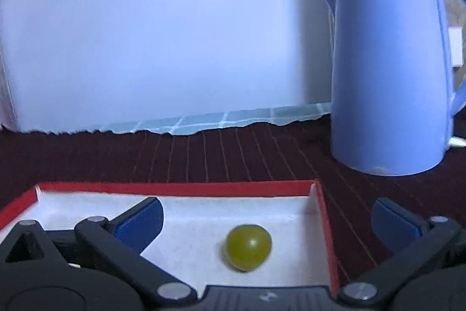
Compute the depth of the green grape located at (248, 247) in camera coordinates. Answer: 20.6 cm
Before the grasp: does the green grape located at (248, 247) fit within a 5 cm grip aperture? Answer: Yes
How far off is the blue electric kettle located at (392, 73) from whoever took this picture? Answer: 30.7 cm
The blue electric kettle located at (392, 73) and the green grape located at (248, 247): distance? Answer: 22.2 cm
